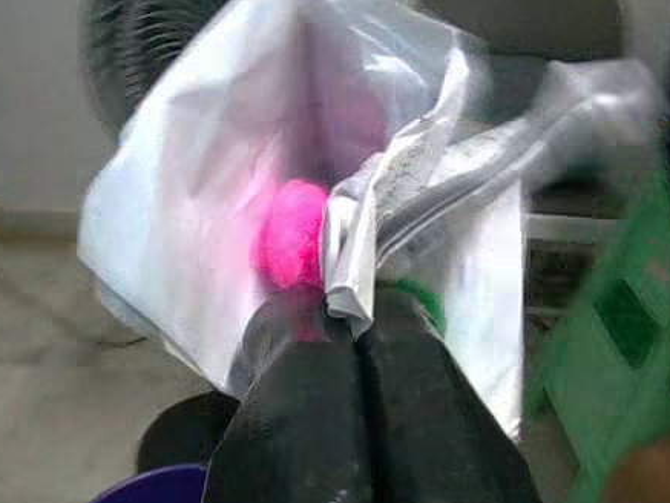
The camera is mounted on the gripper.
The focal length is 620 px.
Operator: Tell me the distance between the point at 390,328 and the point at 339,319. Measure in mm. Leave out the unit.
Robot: 7
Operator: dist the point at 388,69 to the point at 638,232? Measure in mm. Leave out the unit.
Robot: 914
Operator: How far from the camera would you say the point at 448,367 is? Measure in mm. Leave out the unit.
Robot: 69
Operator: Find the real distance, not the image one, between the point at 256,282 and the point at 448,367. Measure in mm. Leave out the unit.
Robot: 51
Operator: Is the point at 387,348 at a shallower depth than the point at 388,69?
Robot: Yes
